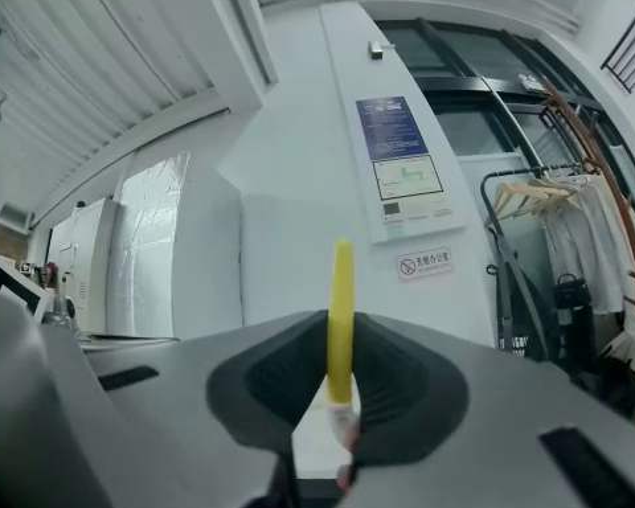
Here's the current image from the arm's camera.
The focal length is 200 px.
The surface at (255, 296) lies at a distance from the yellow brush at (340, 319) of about 842 mm.
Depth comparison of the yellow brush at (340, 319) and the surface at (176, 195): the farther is the surface at (176, 195).
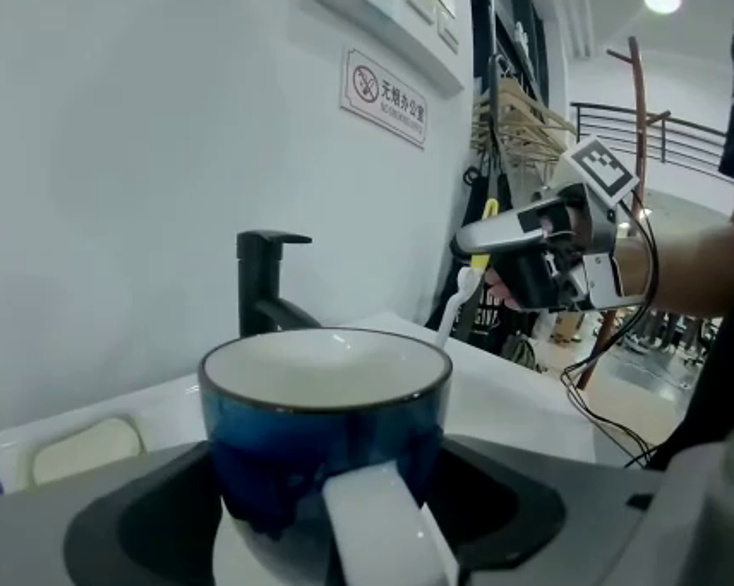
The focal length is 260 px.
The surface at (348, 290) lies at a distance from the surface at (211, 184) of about 290 mm.
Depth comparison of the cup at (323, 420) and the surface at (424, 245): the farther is the surface at (424, 245).
